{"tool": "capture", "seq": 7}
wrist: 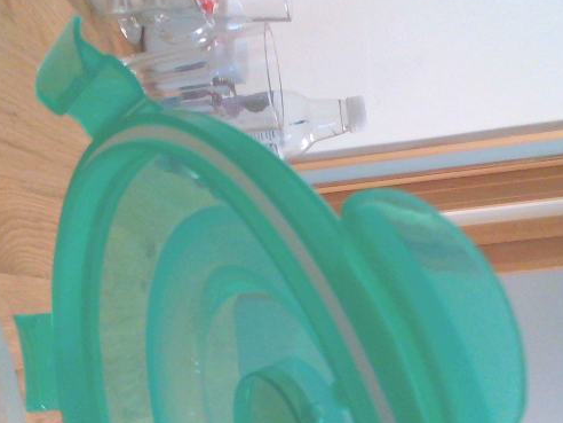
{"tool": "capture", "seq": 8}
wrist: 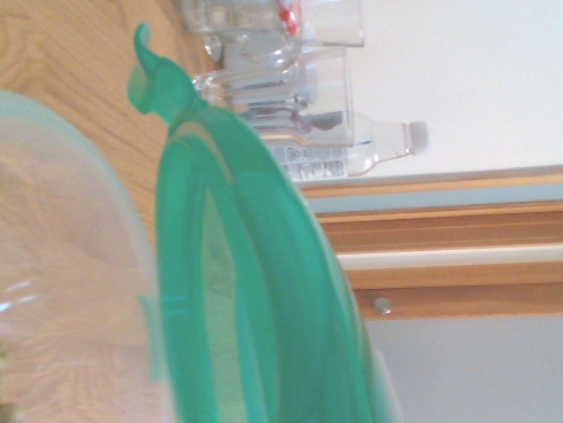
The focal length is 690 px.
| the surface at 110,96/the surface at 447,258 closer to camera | surface at 110,96 |
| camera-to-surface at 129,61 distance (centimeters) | 45.3 |
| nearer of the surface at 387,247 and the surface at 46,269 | surface at 46,269 |
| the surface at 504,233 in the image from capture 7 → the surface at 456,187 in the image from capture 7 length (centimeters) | 26.8 |
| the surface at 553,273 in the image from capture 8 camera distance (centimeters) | 211.4 |
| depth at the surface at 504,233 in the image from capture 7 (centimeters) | 211.4 |
